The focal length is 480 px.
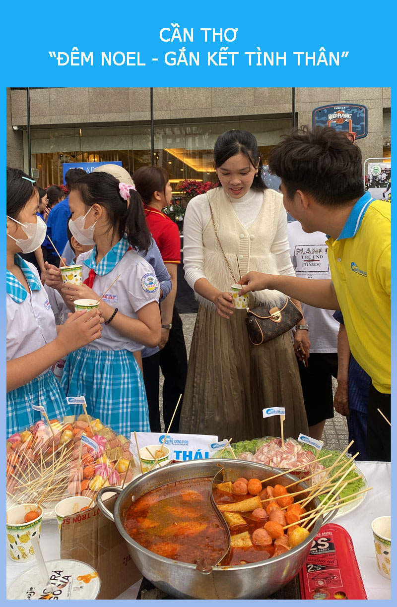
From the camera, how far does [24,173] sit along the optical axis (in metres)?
2.15

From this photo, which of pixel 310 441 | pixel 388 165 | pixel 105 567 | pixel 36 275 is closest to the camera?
pixel 105 567

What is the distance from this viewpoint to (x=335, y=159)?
185 cm

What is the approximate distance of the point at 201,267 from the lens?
312 centimetres

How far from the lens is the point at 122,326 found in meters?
2.37

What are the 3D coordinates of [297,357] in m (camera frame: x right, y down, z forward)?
(0.69, 0.37, 3.32)

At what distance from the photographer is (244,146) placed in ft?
9.19

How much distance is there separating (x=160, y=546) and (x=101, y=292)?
1613 millimetres

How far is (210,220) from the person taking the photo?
3.03m

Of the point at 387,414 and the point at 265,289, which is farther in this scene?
the point at 265,289

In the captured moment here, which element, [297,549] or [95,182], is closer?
[297,549]

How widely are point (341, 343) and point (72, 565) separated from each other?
218 centimetres

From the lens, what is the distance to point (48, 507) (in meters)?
1.45

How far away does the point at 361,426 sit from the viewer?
8.18 feet

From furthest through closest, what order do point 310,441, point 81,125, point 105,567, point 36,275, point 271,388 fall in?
point 81,125
point 271,388
point 36,275
point 310,441
point 105,567

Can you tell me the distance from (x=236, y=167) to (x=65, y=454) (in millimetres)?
1937

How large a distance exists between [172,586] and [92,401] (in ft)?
5.17

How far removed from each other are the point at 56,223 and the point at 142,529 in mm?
4105

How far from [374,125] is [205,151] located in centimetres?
455

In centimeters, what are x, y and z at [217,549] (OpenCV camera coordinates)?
(4, 54, 106)

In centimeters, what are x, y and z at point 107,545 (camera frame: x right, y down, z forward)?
(-22, 58, 114)

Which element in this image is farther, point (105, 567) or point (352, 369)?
point (352, 369)

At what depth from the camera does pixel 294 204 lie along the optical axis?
2.00m
